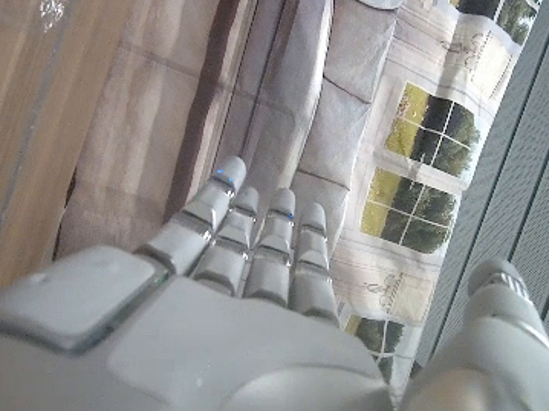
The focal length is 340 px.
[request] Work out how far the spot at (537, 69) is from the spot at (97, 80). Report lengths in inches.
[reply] 73.6 inches
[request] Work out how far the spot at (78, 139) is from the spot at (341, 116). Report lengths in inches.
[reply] 20.1 inches
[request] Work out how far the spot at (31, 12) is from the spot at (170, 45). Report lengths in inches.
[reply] 14.2 inches
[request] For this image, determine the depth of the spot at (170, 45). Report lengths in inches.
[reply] 25.7 inches
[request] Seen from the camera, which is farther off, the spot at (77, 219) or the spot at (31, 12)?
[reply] the spot at (77, 219)
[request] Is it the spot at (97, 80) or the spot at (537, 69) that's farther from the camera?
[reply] the spot at (537, 69)
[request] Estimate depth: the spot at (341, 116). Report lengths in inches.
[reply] 29.6 inches
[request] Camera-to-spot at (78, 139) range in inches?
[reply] 23.4 inches
